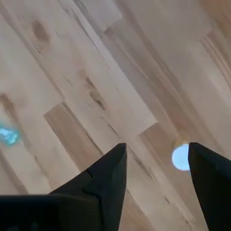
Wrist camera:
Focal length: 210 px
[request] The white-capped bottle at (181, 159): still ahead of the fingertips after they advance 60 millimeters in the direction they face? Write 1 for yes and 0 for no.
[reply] 1
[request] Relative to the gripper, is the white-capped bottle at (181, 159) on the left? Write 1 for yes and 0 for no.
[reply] 0
